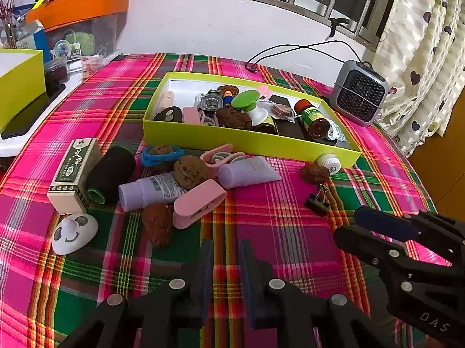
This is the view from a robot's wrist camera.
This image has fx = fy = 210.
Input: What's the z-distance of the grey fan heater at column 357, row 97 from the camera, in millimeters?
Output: That's 341 mm.
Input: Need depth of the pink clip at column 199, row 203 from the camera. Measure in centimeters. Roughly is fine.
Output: Somewhere near 15 cm.
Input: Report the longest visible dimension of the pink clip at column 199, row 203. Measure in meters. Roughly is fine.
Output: Best guess, 0.05 m.
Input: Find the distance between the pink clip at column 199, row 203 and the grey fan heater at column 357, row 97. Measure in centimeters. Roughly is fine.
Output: Just about 41 cm.
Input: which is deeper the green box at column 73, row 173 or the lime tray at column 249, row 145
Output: Looks like the lime tray.
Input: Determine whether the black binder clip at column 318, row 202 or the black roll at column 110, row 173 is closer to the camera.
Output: It looks like the black roll is nearer.
